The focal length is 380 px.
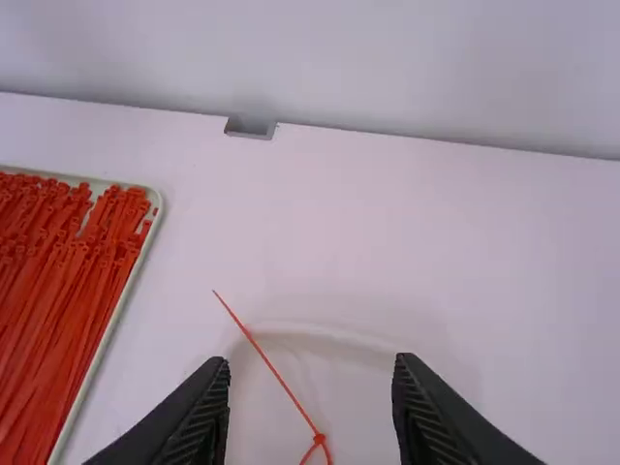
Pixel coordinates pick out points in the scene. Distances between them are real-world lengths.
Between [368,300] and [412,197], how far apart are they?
13.3cm

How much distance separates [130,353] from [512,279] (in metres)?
0.380

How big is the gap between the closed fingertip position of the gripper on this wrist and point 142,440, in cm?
4.6

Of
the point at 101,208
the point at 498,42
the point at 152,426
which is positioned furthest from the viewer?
the point at 101,208

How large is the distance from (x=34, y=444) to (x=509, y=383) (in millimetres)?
413

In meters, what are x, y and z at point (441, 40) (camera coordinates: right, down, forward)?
(0.128, -0.194, 0.372)

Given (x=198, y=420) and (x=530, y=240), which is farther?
(x=530, y=240)

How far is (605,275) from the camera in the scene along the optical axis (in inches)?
14.62

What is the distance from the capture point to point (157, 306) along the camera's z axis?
1.255 feet

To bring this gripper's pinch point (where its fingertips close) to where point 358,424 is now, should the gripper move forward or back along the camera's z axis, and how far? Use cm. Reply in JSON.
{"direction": "forward", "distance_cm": 22.5}

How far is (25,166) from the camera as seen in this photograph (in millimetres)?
465

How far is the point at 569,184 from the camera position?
42.3 cm

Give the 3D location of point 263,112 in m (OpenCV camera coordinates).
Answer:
(-0.065, -0.166, 0.508)

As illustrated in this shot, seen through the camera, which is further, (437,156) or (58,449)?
(437,156)

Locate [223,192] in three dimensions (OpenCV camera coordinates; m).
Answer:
(-0.103, -0.052, 0.444)

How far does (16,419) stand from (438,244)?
1.398ft

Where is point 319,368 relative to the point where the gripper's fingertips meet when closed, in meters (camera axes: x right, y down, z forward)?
(0.006, 0.084, 0.248)

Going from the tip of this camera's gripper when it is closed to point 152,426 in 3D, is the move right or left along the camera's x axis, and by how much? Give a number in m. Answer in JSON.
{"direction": "left", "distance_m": 0.027}

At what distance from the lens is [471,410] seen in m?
0.066

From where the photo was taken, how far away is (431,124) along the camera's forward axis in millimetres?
466

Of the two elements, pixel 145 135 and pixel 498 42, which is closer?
pixel 498 42

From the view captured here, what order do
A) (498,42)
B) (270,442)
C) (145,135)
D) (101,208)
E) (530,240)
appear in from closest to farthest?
(270,442), (498,42), (530,240), (101,208), (145,135)

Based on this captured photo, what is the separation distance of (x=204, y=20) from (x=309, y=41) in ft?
0.378

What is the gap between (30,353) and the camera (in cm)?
35.6

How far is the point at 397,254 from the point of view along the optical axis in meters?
0.395

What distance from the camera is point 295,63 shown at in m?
0.430

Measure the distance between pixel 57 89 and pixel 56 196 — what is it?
0.209 m
